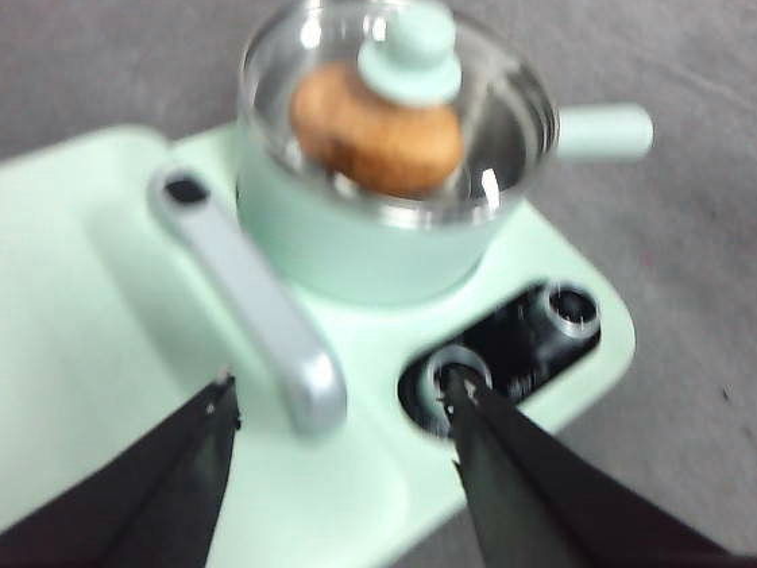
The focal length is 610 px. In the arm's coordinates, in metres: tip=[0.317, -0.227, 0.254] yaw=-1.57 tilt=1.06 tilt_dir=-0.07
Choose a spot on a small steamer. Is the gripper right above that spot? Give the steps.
Small steamer: pixel (369, 224)
Where the gripper would land: below the picture
Offset right in the picture ≈ 0.020 m
Offset up in the picture ≈ 0.123 m
Picture right, in the arm's axes = (cos(yaw), sin(yaw)) = (cos(-1.57), sin(-1.57)) = (0.001, -1.000)
Picture up, in the arm's axes = (-sin(yaw), cos(yaw)) = (1.000, 0.001)
Move = offset right × picture right + offset up × picture up = 0.020 × (0.001, -1.000) + 0.123 × (1.000, 0.001) = (0.123, -0.020) m
Goal = tip + move = (0.317, -0.227) + (0.123, -0.020) = (0.440, -0.247) m
Length of the move = √(0.123² + (-0.020)²) = 0.125 m
Lined up (within 0.02 m)? 0.125 ≥ 0.02, so no
